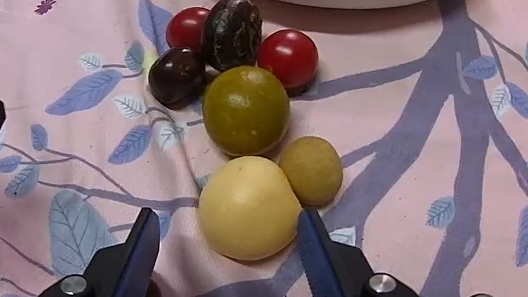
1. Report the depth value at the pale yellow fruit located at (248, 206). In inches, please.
The depth is 4.7 inches.
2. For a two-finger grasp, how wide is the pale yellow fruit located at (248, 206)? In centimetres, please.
It's about 3.5 centimetres across.
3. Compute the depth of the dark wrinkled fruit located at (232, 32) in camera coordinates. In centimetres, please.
About 17.1 centimetres.
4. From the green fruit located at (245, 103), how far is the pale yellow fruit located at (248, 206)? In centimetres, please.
Roughly 4.4 centimetres in a straight line.
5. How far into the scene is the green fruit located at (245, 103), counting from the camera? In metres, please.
The camera is 0.144 metres from the green fruit located at (245, 103).
